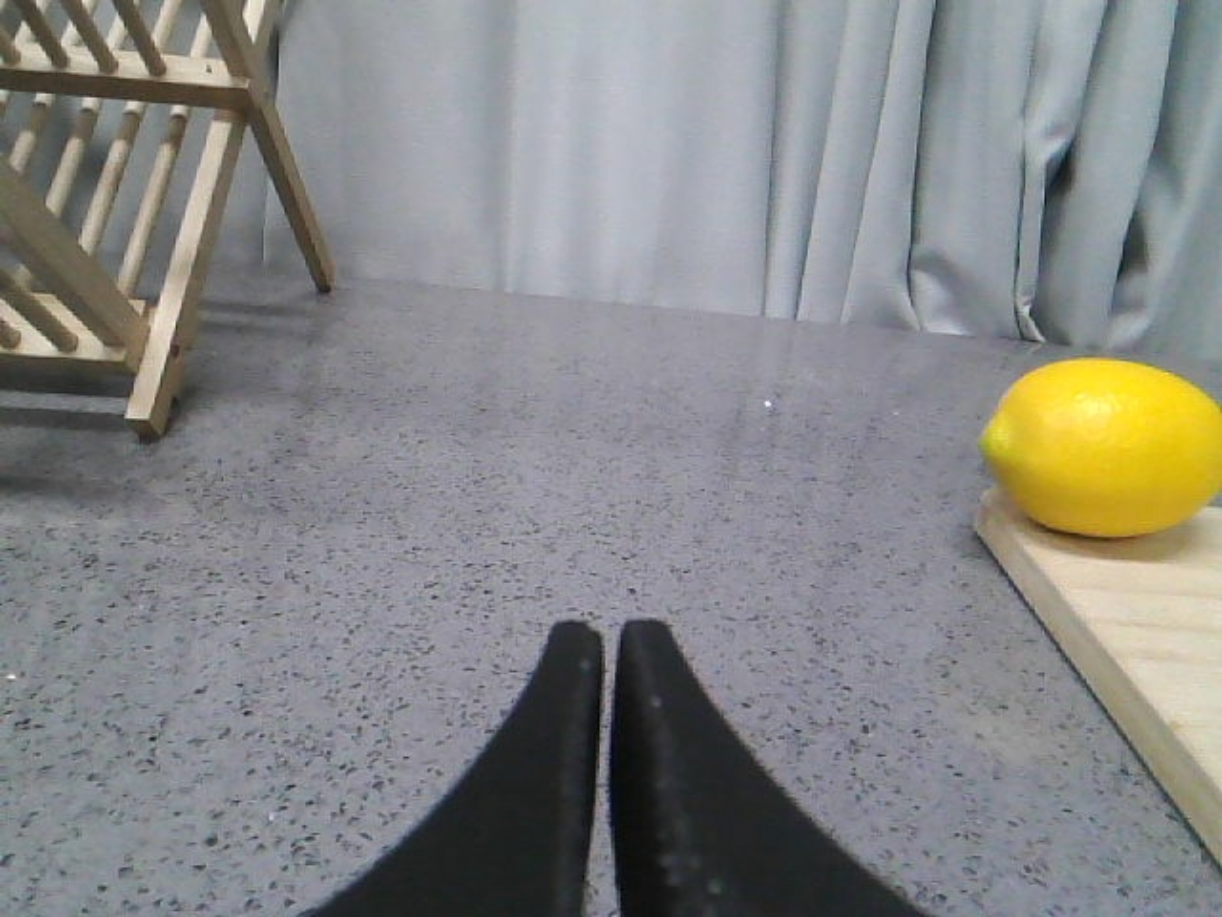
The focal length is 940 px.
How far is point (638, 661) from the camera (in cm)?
10.1
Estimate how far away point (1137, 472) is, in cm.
31.6
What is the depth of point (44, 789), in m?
0.220
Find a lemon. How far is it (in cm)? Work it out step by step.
Location: (1104, 447)
Endpoints: (1100, 358), (1100, 535)
Size in pixels = 535 - 358 = 177 px
Actual size ~ 6.3 cm
Distance = focal length * actual size / size in pixels = 940 * 6.3 / 177 = 33.5 cm
